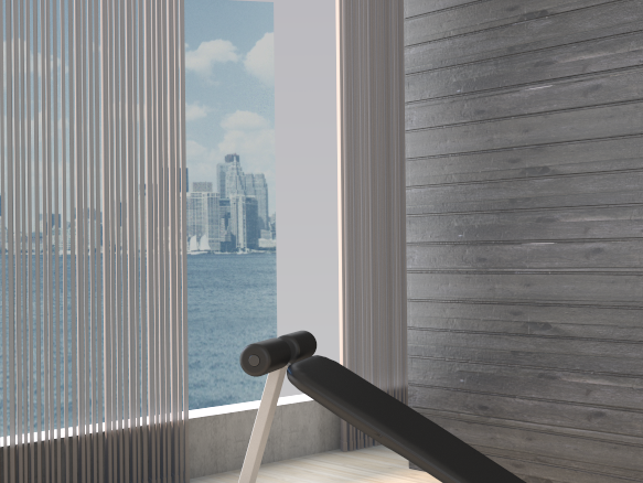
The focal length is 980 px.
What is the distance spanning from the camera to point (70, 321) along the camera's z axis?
3230 cm

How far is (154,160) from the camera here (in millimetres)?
4022

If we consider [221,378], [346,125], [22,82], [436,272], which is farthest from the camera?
[221,378]

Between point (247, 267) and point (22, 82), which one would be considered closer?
point (22, 82)

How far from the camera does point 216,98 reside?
33.6m

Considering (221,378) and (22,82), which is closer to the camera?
(22,82)

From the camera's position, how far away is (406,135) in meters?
4.41

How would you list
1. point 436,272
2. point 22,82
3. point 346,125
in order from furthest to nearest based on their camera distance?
point 346,125, point 436,272, point 22,82

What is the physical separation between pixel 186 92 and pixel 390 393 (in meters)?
29.4

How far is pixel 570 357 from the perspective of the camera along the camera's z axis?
12.5 ft

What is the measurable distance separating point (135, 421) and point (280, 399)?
99 cm

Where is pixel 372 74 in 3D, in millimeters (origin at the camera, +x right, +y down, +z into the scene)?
(255, -841, 4942)

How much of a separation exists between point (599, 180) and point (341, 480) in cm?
164

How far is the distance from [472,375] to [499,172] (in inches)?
33.9

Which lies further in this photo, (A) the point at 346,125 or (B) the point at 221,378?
(B) the point at 221,378

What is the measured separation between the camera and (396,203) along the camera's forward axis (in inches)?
199

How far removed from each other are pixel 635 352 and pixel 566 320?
306mm

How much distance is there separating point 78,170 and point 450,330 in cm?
170

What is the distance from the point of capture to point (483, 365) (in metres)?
4.10

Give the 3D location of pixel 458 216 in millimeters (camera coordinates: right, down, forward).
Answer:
(584, -106, 4196)

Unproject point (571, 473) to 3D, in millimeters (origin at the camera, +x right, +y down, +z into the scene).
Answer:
(968, 899, 3797)

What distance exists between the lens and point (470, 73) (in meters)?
4.16

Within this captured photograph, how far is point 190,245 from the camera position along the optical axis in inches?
1311
